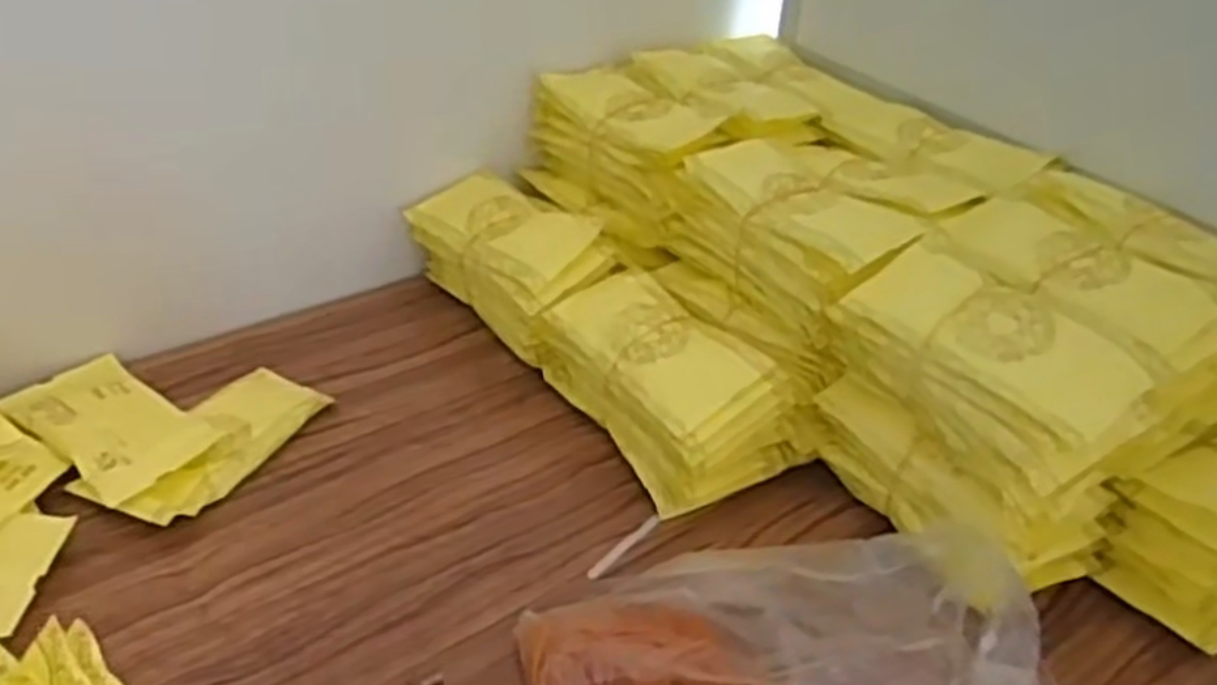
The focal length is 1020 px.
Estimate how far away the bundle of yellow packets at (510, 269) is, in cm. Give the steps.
Edges: (404, 212), (617, 265)
True span ≈ 18.2 cm
Span in the image = √((617 - 404)² + (265 - 212)²) = 219 px
Depth = focal length × true span / span in the image = 1020 × 18.2 / 219 = 84.8 cm
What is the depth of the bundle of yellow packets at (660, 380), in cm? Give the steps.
Edges: (590, 286), (754, 484)
True span ≈ 18.6 cm
Span in the image = √((754 - 590)² + (484 - 286)²) = 257 px
Depth = focal length × true span / span in the image = 1020 × 18.6 / 257 = 73.8 cm
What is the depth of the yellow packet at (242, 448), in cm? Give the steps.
Edges: (150, 521), (306, 386)
True span ≈ 14.3 cm
Span in the image = √((306 - 150)² + (521 - 386)²) = 206 px
Depth = focal length × true span / span in the image = 1020 × 14.3 / 206 = 70.8 cm
